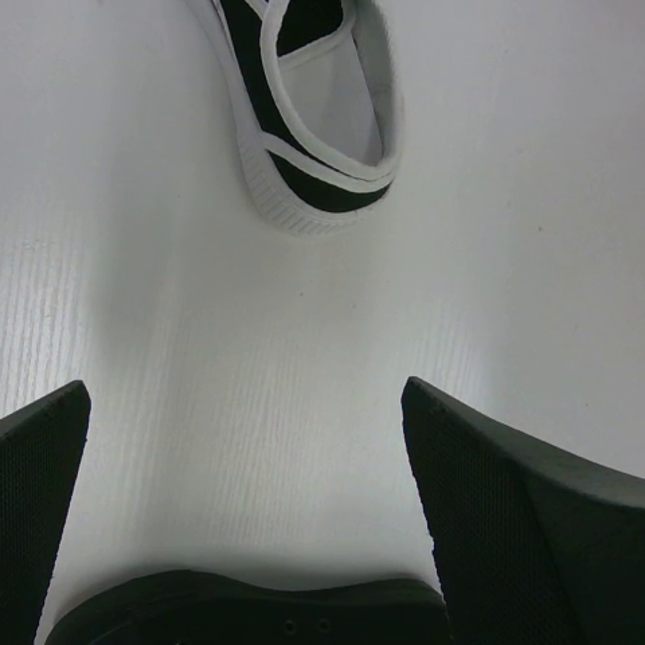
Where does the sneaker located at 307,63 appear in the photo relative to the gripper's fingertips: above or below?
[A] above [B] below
A
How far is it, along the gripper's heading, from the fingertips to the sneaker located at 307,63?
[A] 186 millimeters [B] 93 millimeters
A
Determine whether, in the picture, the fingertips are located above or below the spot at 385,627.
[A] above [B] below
A
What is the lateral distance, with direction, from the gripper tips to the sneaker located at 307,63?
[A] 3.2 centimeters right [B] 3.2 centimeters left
A
